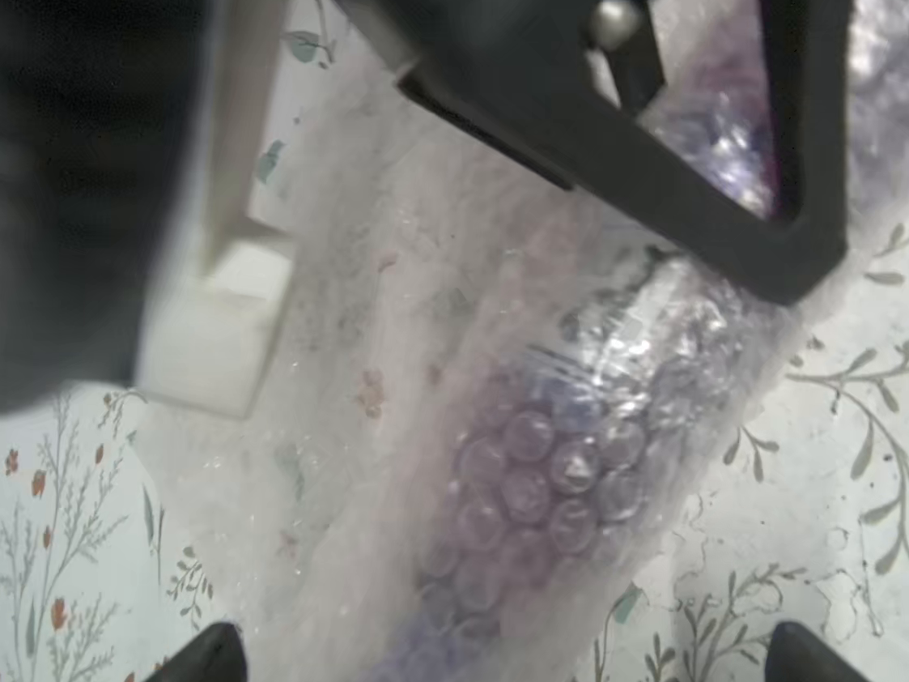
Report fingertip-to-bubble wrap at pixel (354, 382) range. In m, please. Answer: Roughly 0.130 m.
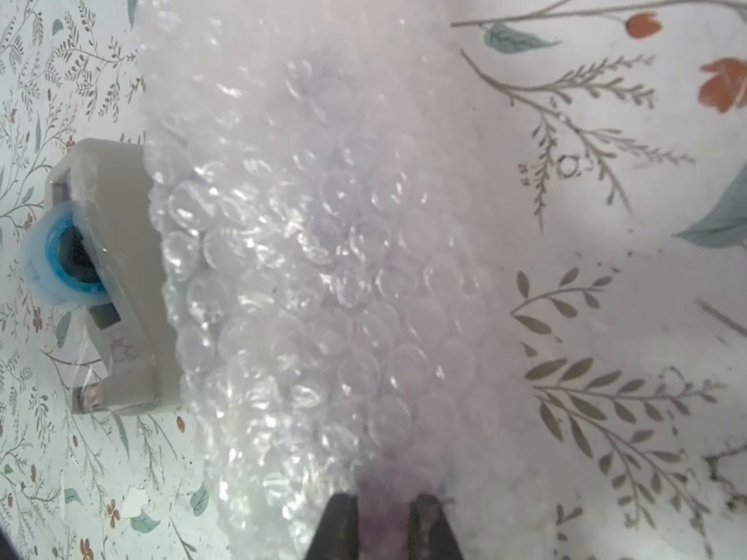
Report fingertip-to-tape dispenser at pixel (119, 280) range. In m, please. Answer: Roughly 0.159 m.
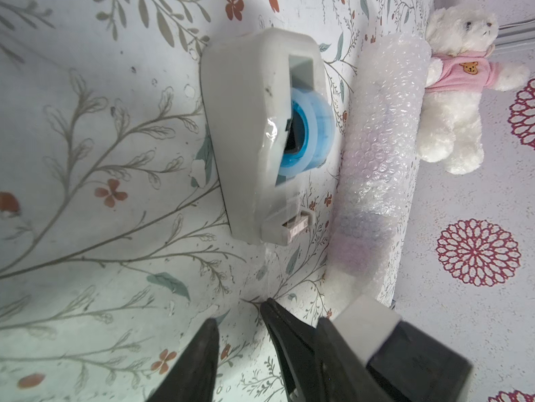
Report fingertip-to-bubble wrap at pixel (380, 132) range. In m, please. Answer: Roughly 0.219 m.
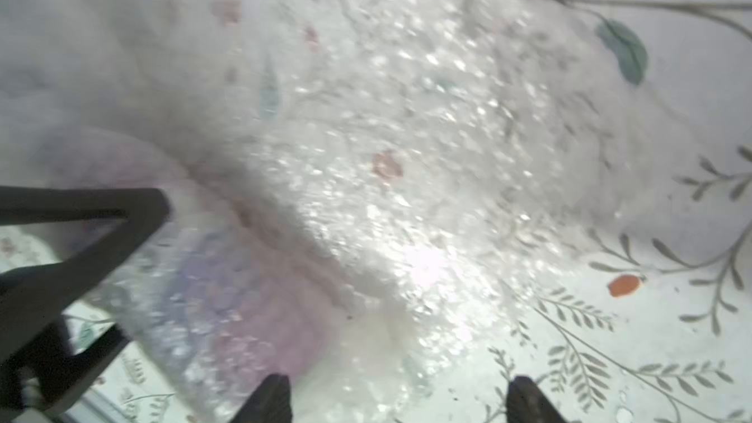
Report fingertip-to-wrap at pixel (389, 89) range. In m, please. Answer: Roughly 0.108 m.
